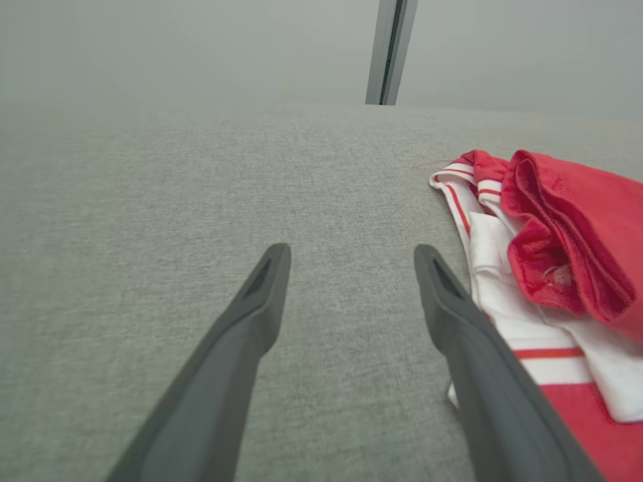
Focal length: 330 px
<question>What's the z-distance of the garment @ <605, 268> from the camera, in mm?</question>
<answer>Depth: 118 mm.</answer>
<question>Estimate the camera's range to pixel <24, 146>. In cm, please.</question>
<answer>It's 23.1 cm away.</answer>
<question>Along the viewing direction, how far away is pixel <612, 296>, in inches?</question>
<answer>The depth is 4.5 in.</answer>
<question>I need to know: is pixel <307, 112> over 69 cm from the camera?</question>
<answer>No</answer>
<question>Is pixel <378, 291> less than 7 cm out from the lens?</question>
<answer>No</answer>
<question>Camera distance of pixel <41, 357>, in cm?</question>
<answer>Maybe 12.5 cm.</answer>
